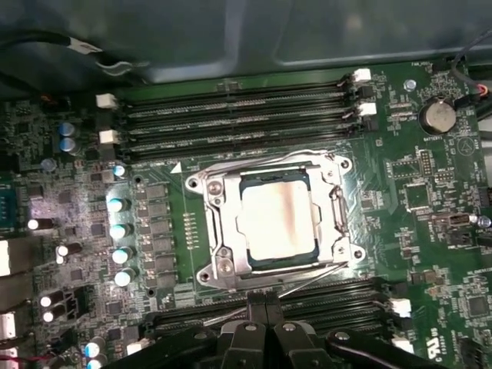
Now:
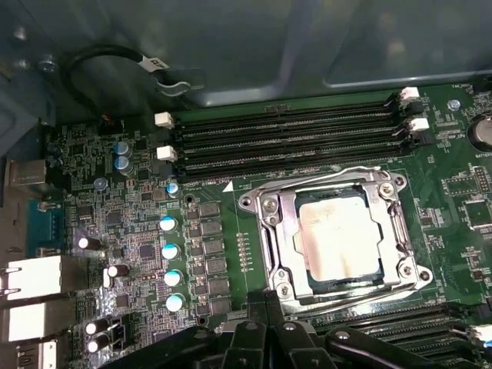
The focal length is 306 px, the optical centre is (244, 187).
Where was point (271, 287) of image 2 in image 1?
[214, 264]
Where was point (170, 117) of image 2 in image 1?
[113, 98]
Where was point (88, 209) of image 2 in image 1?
[38, 189]
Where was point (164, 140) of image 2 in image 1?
[107, 122]
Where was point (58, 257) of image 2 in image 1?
[5, 243]
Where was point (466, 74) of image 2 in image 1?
[426, 52]
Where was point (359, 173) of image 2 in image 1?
[306, 156]
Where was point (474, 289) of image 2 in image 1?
[402, 265]
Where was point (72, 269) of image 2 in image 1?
[24, 249]
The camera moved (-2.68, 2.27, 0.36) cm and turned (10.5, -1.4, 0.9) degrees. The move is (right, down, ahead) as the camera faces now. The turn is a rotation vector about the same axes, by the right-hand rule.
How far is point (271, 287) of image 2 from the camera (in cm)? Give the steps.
Same point in image 1: (214, 264)
Lens distortion: small
Corrected for the turn = (214, 264) rotated by (-10.5, 1.4, -0.9) degrees = (222, 327)
Shift in x = 222 - 271 = -49 px
Pixels from centre = 222 - 244 = -22 px
Depth = (focal length * move right - pixels from centre * move ahead) / shift = (306 * (-2.68) - (-22) * 0.36) / (-49) = (-820.08 - (-7.92)) / (-49) = -812.16 / (-49) = 16.6 cm
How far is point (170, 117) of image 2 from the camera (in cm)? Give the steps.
Same point in image 1: (113, 98)
Lens distortion: small
Corrected for the turn = (113, 98) rotated by (-10.5, 1.4, -0.9) degrees = (125, 159)
Shift in x = 125 - 170 = -45 px
Pixels from centre = 125 - 244 = -119 px
Depth = (focal length * move right - pixels from centre * move ahead) / shift = (306 * (-2.68) - (-119) * 0.36) / (-45) = (-820.08 - (-42.84)) / (-45) = -777.24 / (-45) = 17.3 cm
